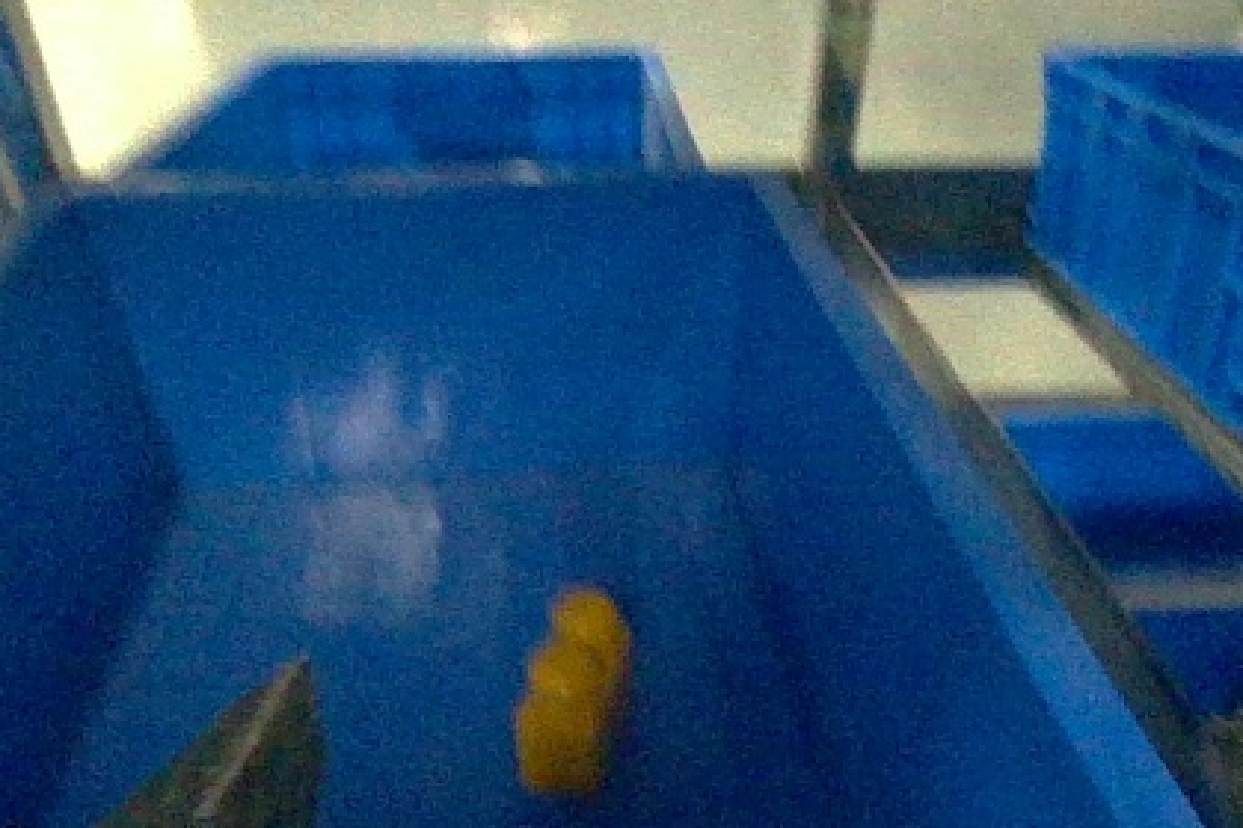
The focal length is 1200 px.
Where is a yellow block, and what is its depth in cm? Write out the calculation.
Location: (571, 690)
Edge pixels: (550, 794), (601, 593)
Apparent size = √((601 − 550)² + (794 − 593)²) = 207 px
True size ≈ 7.9 cm
Depth = focal length × true size / apparent size = 1200 × 7.9 / 207 = 45.8 cm
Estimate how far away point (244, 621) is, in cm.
55.0
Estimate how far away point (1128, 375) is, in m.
0.879
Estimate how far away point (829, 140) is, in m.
0.976
